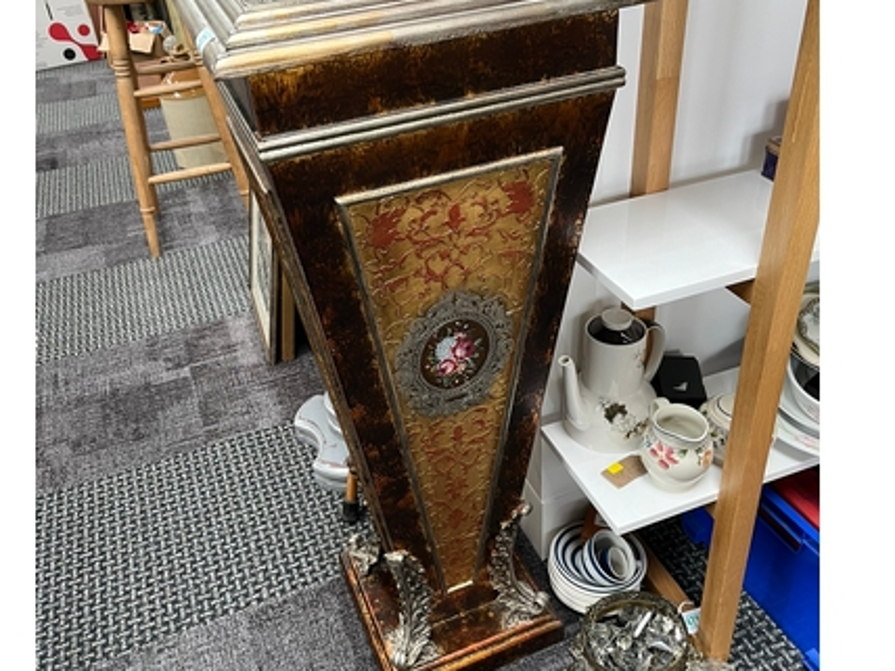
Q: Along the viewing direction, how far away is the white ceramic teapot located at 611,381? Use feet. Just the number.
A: 5
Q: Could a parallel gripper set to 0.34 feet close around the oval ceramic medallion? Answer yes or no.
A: no
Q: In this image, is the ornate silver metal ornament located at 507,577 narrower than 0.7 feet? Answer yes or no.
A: yes
